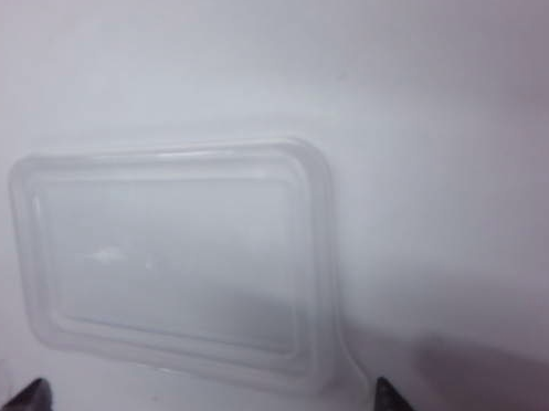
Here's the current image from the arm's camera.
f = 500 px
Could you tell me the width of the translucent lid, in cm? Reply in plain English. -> 7.4 cm or so.
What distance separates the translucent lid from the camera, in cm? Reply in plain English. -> 16.2 cm.
